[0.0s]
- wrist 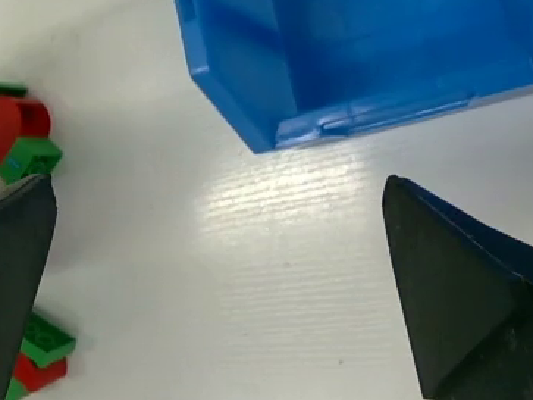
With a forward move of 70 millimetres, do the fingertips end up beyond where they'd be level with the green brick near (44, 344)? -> Yep.
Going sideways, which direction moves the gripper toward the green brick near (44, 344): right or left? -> Left.
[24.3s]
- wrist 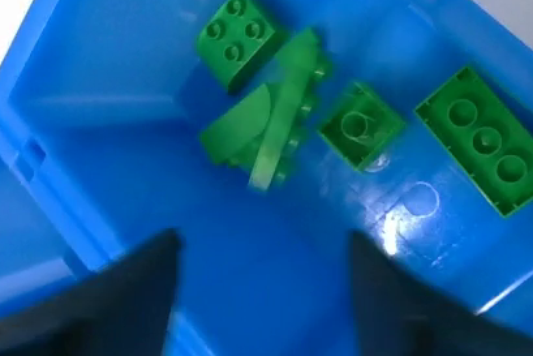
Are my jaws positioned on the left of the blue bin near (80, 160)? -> Nope.
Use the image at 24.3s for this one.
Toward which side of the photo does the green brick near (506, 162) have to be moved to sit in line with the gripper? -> Left.
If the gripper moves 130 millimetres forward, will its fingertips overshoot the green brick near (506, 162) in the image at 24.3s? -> Yep.
